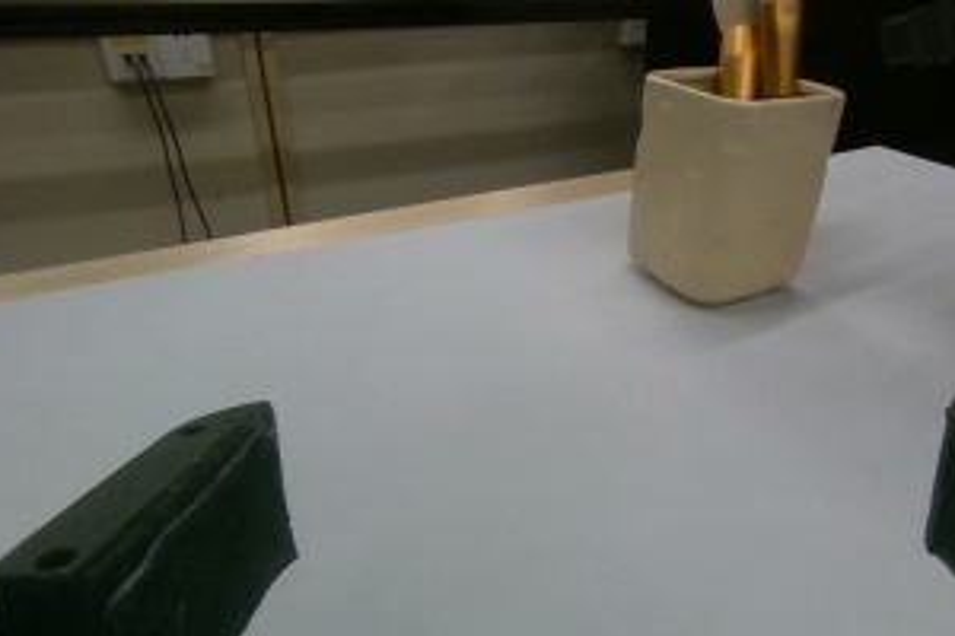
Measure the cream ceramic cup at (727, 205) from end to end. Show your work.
Physical size ≈ 10.2 cm
Edges: (712, 304), (743, 103)
Apparent size = √((743 - 712)² + (304 - 103)²) = 203 px
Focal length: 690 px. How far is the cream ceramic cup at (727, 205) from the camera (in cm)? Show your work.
Depth = focal length · physical size / apparent size = 690 · 10.2 / 203 = 34.7 cm
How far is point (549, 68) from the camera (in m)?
1.71
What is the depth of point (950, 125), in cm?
89.2
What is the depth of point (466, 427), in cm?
28.3
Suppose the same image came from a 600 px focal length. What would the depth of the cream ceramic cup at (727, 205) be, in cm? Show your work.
Depth = focal length · physical size / apparent size = 600 · 10.2 / 203 = 30.1 cm
